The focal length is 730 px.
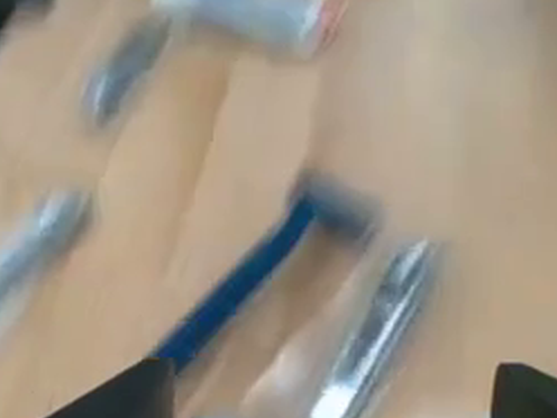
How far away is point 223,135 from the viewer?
0.330 metres

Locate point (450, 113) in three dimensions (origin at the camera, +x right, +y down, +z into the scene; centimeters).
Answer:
(7.3, -4.0, 31.4)

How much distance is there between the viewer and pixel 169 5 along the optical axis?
1.373 ft

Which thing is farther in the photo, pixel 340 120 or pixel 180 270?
pixel 340 120

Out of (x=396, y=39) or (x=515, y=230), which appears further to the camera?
(x=396, y=39)

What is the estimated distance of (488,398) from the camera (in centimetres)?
21.9

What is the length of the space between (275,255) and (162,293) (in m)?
0.045

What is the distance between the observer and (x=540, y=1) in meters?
0.360

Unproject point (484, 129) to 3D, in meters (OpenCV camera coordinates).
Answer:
(0.085, -0.032, 0.304)

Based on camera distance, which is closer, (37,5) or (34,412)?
(34,412)

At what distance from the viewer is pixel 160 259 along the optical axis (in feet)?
0.931

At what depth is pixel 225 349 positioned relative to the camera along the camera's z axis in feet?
0.815

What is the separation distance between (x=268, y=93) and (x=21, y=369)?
167 mm

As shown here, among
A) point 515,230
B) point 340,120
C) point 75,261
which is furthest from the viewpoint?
point 340,120

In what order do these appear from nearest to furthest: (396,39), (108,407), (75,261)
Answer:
(108,407)
(75,261)
(396,39)

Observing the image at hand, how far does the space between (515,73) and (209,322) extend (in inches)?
7.03

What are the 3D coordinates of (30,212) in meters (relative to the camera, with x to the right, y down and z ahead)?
(-0.102, 0.002, 0.302)

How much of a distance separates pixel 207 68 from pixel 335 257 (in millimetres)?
144

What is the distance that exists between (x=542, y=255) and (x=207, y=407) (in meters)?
0.126

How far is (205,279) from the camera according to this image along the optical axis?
0.272 meters

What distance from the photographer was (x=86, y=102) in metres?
0.360

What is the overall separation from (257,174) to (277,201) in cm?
2.0

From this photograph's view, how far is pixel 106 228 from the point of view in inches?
11.87
